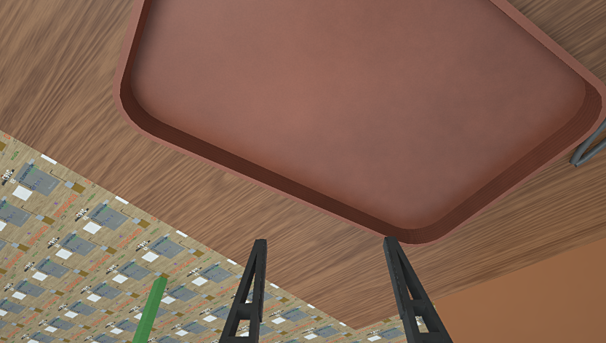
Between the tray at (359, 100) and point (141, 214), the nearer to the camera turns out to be the tray at (359, 100).
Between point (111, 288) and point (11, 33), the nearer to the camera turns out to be point (11, 33).
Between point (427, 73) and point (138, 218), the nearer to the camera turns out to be point (427, 73).
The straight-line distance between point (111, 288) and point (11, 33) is 216.4 cm.
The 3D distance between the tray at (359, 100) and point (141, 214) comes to 158.5 cm.
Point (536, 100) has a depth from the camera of 19.3 cm.
